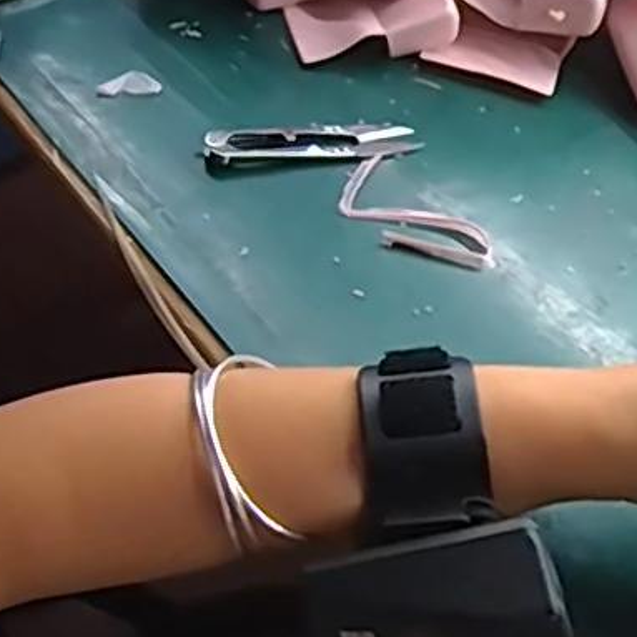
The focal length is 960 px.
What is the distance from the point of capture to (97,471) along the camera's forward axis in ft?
0.974

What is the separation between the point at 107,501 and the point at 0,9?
0.310 meters

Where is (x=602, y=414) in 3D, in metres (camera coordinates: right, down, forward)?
(0.080, 0.027, 0.289)

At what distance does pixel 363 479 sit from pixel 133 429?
7.2cm

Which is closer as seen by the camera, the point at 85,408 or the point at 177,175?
the point at 85,408

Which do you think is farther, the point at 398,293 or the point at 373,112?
the point at 373,112

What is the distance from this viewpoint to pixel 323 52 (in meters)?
0.497

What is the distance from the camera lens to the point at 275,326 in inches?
15.04

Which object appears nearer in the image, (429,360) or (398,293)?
(429,360)

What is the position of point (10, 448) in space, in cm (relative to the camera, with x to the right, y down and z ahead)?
(-9.5, 4.0, 29.6)

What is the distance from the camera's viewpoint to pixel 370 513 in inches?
11.59

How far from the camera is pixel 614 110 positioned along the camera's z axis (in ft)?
1.666

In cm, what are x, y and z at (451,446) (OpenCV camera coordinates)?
(3.8, 3.6, 29.0)

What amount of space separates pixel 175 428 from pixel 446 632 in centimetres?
9.7

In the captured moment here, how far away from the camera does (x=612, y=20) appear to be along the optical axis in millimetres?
515

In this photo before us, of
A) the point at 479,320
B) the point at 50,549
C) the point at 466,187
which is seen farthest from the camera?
the point at 466,187

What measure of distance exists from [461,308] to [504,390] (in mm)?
108

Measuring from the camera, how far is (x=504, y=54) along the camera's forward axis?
0.521 m

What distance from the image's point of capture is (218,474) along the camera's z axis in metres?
0.303

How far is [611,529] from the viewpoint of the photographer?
1.134 feet

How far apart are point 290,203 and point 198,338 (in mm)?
86

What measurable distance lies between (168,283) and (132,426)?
0.329 feet

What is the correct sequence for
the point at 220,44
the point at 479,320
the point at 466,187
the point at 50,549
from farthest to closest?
the point at 220,44 → the point at 466,187 → the point at 479,320 → the point at 50,549
